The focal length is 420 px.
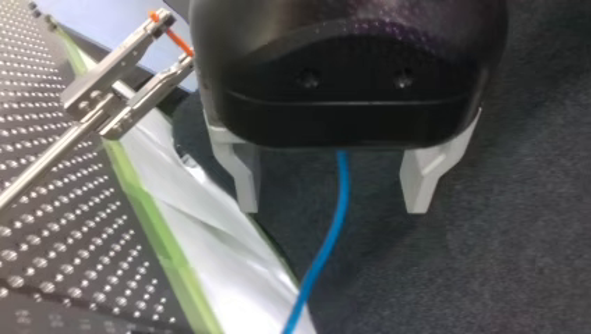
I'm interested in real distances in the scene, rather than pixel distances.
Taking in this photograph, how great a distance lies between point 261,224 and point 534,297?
549 mm

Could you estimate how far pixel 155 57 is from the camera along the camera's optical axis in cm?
90.9

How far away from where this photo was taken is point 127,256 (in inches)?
14.11

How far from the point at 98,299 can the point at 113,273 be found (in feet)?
0.123

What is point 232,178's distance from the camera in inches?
36.06

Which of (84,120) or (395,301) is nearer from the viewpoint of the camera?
(84,120)

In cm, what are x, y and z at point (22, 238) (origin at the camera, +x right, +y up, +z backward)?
(-17.7, -3.7, -27.0)

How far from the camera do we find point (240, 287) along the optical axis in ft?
1.749

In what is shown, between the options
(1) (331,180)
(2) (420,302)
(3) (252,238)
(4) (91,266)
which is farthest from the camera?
(1) (331,180)

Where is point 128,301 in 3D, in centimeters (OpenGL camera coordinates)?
(-12.6, -8.9, -31.3)

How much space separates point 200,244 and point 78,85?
1.195ft

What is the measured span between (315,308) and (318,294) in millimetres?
30

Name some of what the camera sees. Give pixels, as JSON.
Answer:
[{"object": "cable", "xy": [325, 244]}]

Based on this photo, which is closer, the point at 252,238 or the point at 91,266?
the point at 91,266

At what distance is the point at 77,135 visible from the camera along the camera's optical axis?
19.8 centimetres

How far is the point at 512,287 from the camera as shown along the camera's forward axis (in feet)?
1.895

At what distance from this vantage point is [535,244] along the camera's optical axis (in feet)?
1.950

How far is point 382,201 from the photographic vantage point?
784 millimetres
